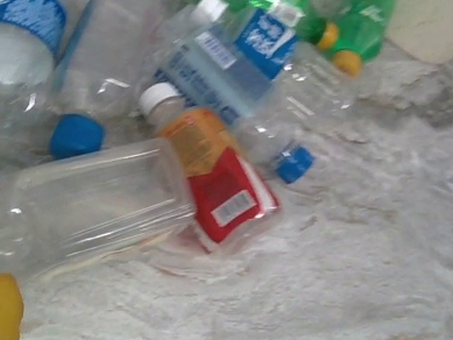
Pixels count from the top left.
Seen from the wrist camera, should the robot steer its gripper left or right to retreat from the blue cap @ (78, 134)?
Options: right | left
right
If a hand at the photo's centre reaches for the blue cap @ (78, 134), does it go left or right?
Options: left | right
left
